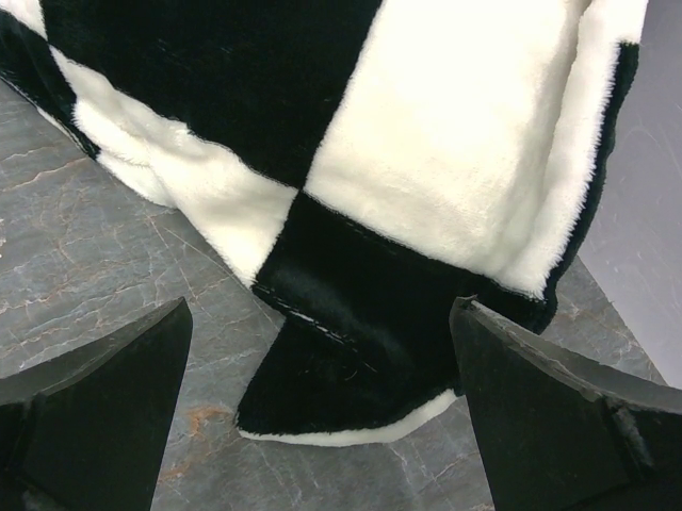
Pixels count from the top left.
1. how much do we shift the wrist sideways to center the fingers on the checkered cushion at <355, 128>
Right by 1.4cm
